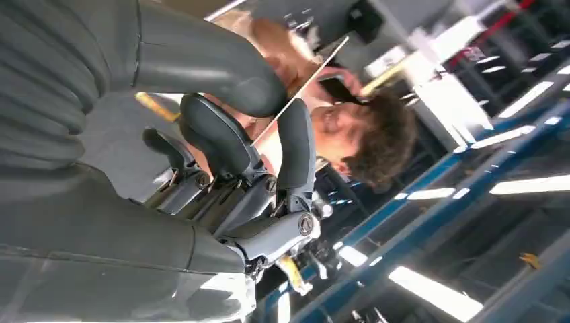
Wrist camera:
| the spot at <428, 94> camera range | 414.7 cm |
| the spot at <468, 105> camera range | 407.4 cm |
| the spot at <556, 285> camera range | 177.8 cm |
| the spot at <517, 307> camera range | 179.2 cm |
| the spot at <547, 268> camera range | 177.3 cm |
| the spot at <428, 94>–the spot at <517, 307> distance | 307.4 cm |
